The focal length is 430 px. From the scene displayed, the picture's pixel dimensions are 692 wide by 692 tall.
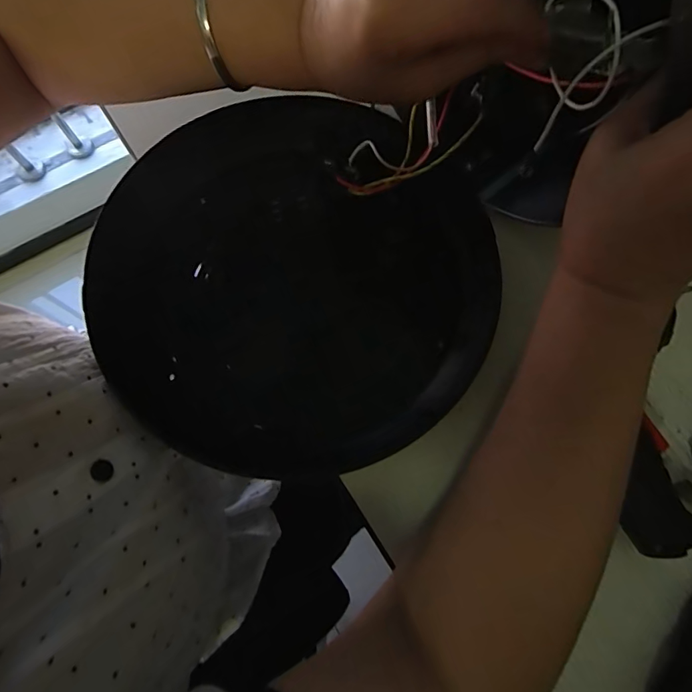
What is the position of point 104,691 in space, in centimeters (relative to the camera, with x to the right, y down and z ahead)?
(-9.9, 14.2, 17.6)

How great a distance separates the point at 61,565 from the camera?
198mm

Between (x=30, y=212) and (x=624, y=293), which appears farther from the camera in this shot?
(x=30, y=212)

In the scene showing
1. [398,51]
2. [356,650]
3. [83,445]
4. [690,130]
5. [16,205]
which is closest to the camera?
[690,130]

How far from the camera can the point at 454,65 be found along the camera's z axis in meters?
0.192

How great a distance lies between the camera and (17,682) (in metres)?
0.154

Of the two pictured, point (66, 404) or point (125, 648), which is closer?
point (125, 648)

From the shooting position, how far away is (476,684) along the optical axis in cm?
19.1

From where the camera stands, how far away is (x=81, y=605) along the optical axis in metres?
0.181

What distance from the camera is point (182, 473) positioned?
271 millimetres

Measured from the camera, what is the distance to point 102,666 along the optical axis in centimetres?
18.0

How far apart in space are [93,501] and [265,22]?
25.9cm

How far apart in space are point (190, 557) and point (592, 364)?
9.36 inches

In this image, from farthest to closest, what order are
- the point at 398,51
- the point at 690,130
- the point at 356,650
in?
the point at 356,650 → the point at 398,51 → the point at 690,130

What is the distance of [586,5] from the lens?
188 mm

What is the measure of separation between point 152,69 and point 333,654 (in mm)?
331

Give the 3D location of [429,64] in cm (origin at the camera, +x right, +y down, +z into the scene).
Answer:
(3.7, -12.3, 19.0)

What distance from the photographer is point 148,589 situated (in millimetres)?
214

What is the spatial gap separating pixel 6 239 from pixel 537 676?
134.8cm

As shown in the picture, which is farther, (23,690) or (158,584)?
(158,584)

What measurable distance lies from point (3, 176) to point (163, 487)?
1152 millimetres

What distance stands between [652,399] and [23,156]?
4.296ft

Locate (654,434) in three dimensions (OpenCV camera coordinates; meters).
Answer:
(0.192, 0.055, 0.266)
